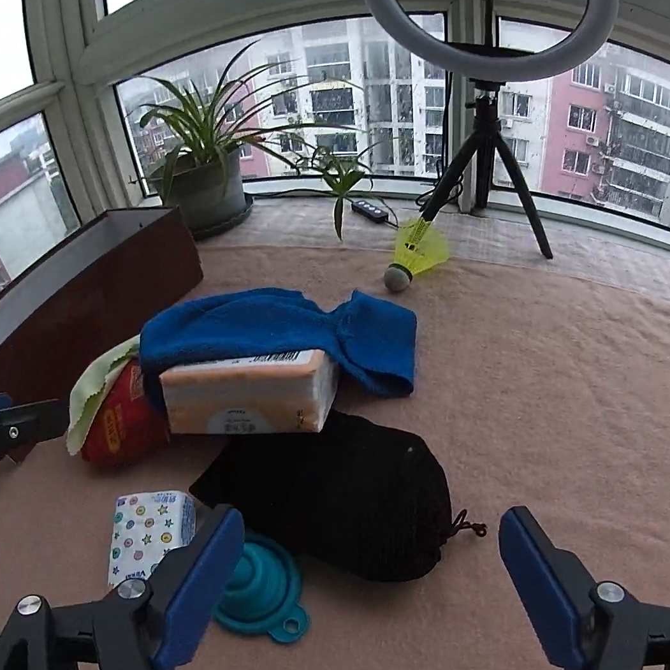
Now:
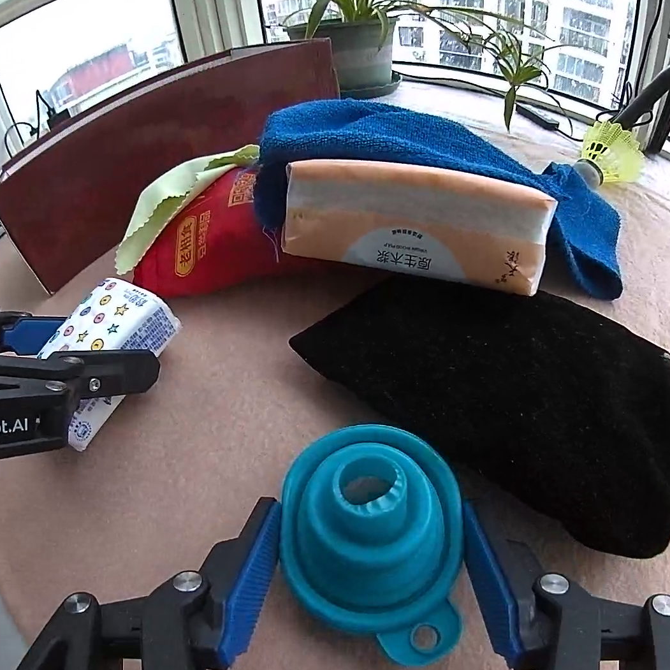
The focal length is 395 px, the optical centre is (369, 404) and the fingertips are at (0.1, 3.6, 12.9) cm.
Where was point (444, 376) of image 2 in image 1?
[272, 499]
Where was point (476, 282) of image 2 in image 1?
[285, 430]
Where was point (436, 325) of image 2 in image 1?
[267, 465]
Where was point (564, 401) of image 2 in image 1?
[344, 501]
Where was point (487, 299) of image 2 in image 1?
[294, 440]
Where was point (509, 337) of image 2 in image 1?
[309, 464]
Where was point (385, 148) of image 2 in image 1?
[213, 350]
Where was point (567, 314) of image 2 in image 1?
[351, 434]
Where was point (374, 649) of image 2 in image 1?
[267, 638]
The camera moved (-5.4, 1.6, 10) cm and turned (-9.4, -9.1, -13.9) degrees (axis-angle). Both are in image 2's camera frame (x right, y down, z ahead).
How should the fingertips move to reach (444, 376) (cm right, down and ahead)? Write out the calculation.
Match in image 1: (272, 499)
Lens distortion: too large to triangulate
Depth by eye ≈ 13.3 cm
Right of the camera = (x − centre x) × depth ÷ focal length = (444 − 369) × 13.3 ÷ 395 = 2.5 cm
Down from the camera = (y − centre y) × depth ÷ focal length = (376 − 404) × 13.3 ÷ 395 = -0.9 cm
Offset = (right, down, depth) − fingertips = (2.5, -0.9, 13.3) − (0.1, 3.6, 12.9) = (2.4, -4.5, 0.4) cm
Between the fingers? no
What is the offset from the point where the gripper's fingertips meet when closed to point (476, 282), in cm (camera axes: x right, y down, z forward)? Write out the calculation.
Match in image 1: (285, 430)
Lens distortion: too large to triangulate
Depth by eye ≈ 14.3 cm
Right of the camera ≈ 4.1 cm
Down from the camera ≈ -4.7 cm
Offset = (right, down, depth) − fingertips = (4.1, -4.7, 14.3) − (0.1, 3.6, 12.9) = (4.0, -8.3, 1.4) cm
Between the fingers? no
